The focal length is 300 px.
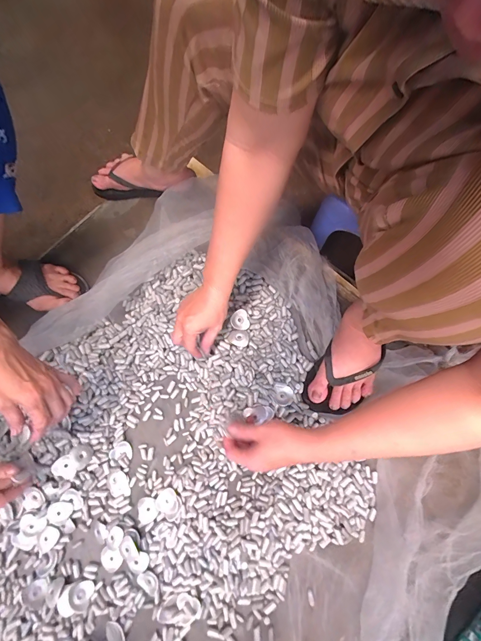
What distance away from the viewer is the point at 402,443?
31.6cm

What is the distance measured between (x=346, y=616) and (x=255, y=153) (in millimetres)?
619

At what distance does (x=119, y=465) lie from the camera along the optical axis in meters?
0.509

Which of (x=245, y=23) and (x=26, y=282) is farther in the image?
(x=26, y=282)

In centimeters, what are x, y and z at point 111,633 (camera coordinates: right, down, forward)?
(-18.7, 45.4, 44.0)

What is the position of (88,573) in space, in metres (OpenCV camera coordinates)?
(-0.235, 0.391, 0.467)

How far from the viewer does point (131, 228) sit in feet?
2.137

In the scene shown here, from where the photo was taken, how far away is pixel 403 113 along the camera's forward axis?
0.231 m

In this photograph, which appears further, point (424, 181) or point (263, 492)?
point (263, 492)

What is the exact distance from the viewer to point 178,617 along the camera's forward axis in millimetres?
438

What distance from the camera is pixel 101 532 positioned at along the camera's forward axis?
1.560 ft

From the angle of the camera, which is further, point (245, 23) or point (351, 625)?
point (351, 625)

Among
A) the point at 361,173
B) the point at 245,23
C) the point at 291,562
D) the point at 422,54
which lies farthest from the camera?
the point at 291,562

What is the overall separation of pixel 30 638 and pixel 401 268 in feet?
2.239

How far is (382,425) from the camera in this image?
328 millimetres

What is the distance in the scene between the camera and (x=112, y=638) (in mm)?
438

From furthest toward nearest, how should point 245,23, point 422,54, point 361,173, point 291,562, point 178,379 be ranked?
1. point 178,379
2. point 291,562
3. point 361,173
4. point 245,23
5. point 422,54

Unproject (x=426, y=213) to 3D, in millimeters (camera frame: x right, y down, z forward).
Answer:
(122, -70, 198)

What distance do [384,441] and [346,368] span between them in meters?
0.180

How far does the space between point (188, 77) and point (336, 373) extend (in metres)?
0.454

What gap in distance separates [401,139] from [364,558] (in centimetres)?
52.9

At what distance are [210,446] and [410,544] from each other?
0.318 m

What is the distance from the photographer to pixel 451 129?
19.3cm
